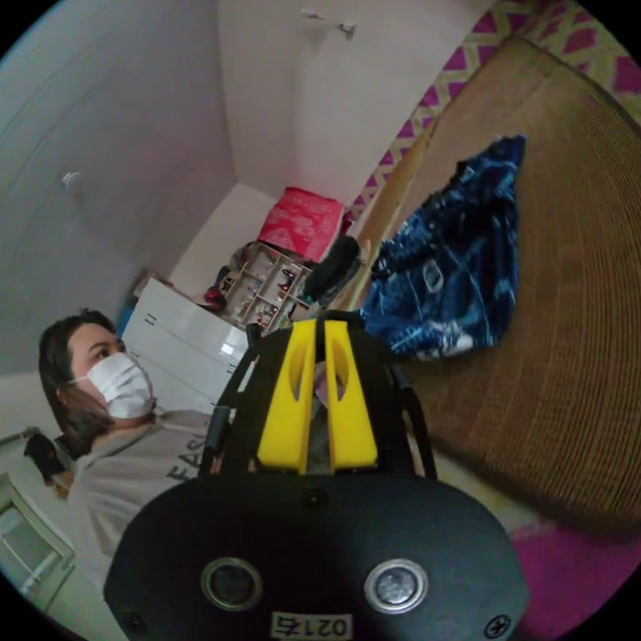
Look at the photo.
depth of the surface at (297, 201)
3.36 m

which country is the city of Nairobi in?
Nairobi is in Kenya.

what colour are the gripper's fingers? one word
Yellow

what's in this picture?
A tilted fisheye view of a room past a gripper, with a crumpled patterned cloth on a brown mat, a person in a face mask and a white cabinet with small items on top.

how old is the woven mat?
Can't tell the mat's age from a photo.

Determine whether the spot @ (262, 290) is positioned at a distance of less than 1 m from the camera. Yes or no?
No

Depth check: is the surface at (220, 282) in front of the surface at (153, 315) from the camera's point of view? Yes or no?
No

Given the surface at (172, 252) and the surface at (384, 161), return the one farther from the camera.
The surface at (172, 252)

